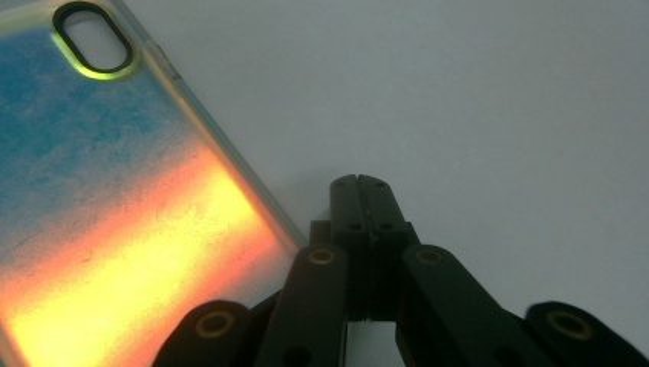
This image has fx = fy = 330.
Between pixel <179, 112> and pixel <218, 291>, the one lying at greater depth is pixel <179, 112>.
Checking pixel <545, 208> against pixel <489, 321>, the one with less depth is pixel <489, 321>.
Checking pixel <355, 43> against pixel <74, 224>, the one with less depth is pixel <74, 224>.
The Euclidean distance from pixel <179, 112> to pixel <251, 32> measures 5 cm.
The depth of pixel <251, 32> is 14 cm.
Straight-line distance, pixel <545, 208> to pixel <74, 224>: 17 cm.
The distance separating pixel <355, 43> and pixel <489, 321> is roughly 13 cm.
